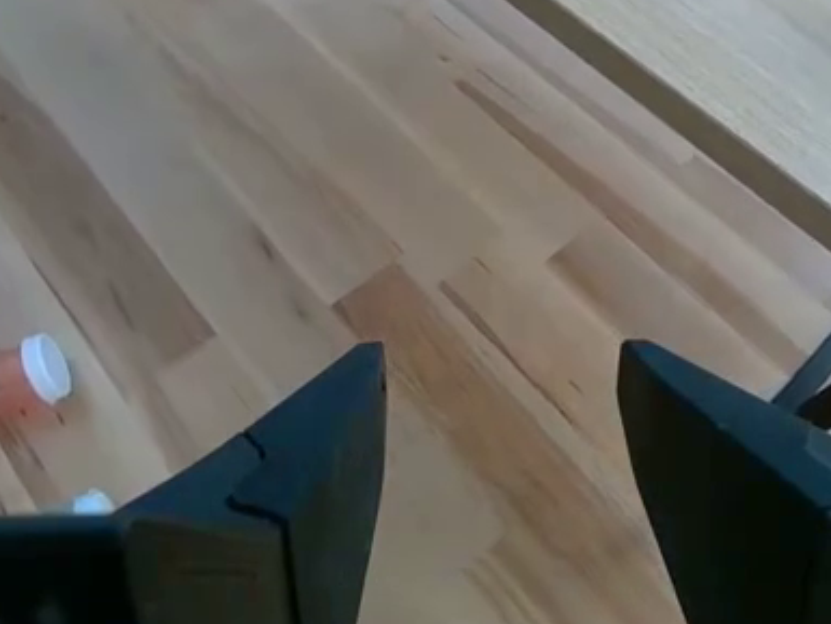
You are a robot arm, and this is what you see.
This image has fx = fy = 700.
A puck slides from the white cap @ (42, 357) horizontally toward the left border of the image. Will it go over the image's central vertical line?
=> No.
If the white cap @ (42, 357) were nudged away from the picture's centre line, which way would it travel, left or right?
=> Left.
